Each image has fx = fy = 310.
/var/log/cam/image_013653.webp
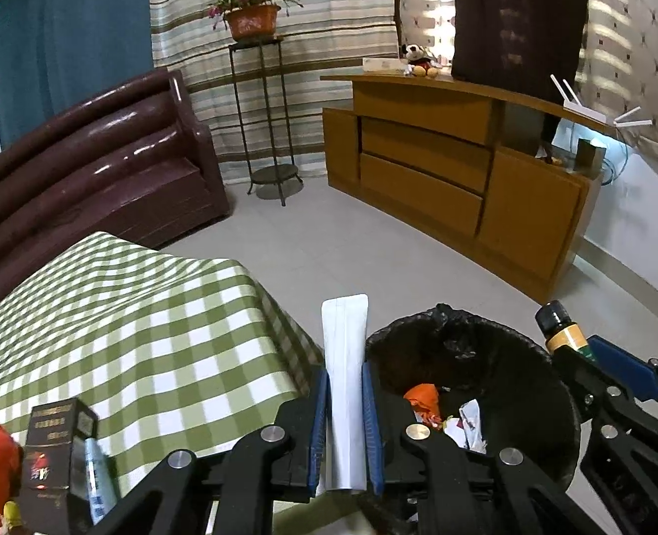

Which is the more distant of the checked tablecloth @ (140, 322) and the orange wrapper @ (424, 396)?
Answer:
The orange wrapper.
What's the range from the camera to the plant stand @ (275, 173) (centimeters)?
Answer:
About 164.1 centimetres.
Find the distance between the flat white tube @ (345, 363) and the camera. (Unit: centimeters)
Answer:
About 12.0 centimetres.
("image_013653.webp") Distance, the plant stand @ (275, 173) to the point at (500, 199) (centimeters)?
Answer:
About 118.4 centimetres.
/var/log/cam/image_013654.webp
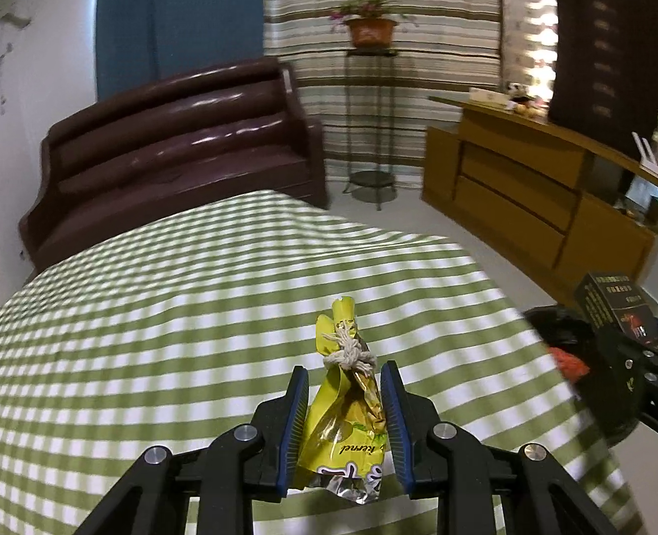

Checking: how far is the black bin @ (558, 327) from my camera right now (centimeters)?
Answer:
About 33.7 centimetres.
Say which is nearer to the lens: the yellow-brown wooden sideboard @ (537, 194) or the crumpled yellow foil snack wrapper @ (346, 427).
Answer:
The crumpled yellow foil snack wrapper.
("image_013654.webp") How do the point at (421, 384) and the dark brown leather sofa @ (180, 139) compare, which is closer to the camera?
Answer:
The point at (421, 384).
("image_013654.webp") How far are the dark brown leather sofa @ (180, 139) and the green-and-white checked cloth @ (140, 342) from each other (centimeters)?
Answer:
About 183.9 centimetres.
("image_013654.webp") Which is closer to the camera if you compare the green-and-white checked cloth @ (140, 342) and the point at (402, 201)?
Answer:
The green-and-white checked cloth @ (140, 342).
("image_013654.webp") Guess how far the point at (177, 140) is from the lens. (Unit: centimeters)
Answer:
About 163.5 centimetres.
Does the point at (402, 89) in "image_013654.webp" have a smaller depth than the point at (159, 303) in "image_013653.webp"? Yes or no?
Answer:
No.
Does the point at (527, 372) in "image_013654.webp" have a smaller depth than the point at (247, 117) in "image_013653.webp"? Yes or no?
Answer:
Yes.
